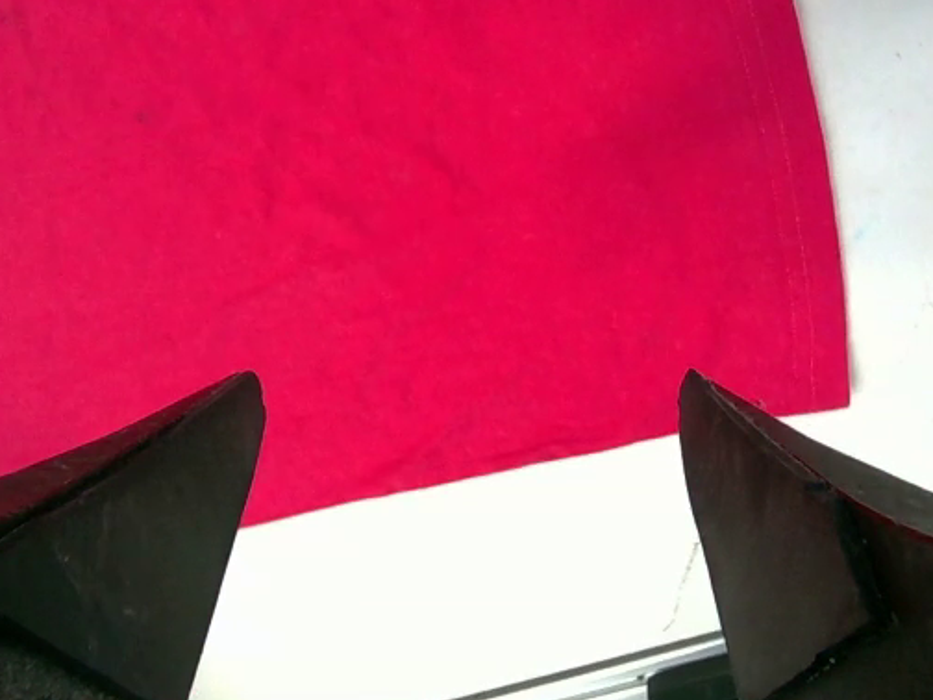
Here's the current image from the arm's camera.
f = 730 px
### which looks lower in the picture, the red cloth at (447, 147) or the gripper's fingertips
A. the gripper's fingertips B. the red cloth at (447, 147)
A

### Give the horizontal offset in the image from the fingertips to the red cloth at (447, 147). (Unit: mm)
Left 13mm

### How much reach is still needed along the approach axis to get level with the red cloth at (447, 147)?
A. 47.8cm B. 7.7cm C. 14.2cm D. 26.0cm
C

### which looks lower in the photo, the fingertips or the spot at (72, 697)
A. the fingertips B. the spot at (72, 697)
B

